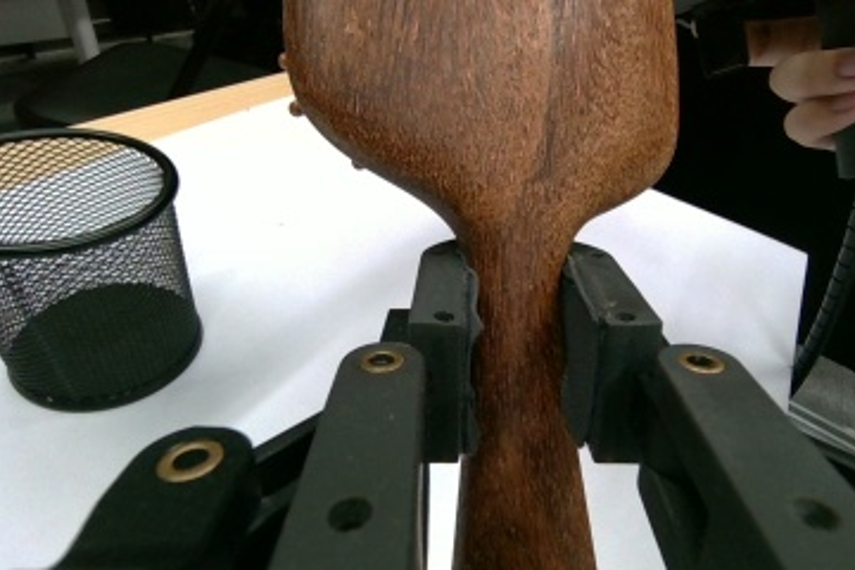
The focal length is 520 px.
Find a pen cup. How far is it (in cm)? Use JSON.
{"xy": [86, 309], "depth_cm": 20.4}
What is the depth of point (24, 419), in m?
0.230
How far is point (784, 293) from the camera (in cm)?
42.6
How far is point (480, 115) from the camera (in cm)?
8.9
